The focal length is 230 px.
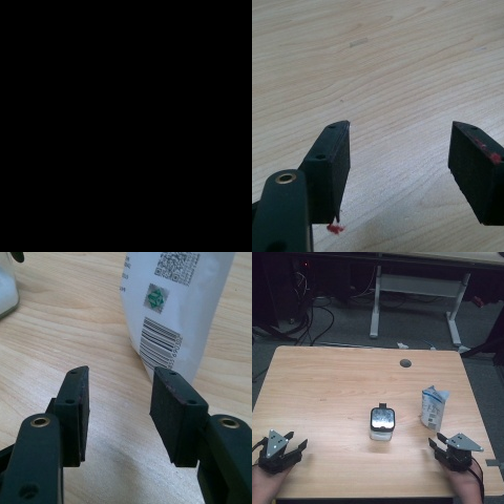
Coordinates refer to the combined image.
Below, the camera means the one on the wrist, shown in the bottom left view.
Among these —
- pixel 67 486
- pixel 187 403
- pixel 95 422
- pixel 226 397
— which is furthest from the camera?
pixel 226 397

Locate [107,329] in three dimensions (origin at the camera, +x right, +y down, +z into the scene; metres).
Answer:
(-0.016, -0.042, 0.194)

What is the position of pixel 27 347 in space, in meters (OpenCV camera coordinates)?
(-0.075, -0.024, 0.167)

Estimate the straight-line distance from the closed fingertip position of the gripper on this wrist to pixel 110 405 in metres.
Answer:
0.035

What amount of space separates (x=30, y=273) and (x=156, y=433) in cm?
21.6

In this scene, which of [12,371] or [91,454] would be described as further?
[12,371]

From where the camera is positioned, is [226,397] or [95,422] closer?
[95,422]

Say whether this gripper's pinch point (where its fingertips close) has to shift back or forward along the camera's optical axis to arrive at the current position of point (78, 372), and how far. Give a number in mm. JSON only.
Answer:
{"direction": "back", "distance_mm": 17}

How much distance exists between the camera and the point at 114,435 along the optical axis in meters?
0.132

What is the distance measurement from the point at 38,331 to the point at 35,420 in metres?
0.131

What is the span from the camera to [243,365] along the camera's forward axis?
18.8cm

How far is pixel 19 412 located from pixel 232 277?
0.943ft

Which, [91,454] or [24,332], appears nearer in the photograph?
[91,454]

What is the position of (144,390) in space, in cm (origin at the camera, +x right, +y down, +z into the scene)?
(1.2, 0.9, 15.6)

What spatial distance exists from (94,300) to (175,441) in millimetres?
177

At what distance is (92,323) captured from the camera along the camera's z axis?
0.196 m

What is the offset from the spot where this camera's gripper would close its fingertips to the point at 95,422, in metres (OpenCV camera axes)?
(-0.015, 0.020, 0.023)

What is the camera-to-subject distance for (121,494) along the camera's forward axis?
0.368 ft

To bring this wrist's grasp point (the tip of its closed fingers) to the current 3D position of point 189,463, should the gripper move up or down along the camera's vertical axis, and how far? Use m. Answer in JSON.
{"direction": "down", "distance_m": 0.023}

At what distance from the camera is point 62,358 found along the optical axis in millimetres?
165

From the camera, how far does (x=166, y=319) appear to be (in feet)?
0.414

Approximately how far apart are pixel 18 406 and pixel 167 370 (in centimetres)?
9.2

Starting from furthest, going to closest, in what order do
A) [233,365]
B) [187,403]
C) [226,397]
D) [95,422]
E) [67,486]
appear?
[233,365] → [226,397] → [95,422] → [67,486] → [187,403]

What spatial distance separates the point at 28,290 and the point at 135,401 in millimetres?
159

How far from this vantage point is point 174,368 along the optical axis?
0.134m

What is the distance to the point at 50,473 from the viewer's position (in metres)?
0.049

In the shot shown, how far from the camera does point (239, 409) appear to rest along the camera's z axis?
0.518ft
